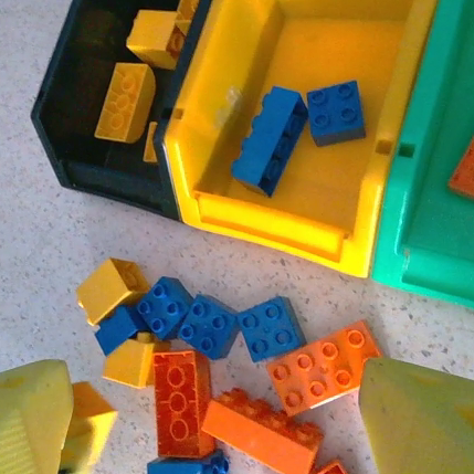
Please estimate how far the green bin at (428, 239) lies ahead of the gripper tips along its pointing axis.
roughly 14.7 cm
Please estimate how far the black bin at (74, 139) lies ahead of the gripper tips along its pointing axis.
roughly 25.8 cm
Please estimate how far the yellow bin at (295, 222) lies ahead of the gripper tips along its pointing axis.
roughly 14.5 cm
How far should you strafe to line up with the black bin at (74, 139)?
left by 10.6 cm
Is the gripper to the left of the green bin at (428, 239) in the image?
yes
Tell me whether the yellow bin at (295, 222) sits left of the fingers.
no
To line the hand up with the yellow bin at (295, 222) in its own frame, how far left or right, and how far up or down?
right by 4.6 cm / down by 3.4 cm
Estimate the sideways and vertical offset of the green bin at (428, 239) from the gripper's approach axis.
right by 12.3 cm / down by 4.5 cm
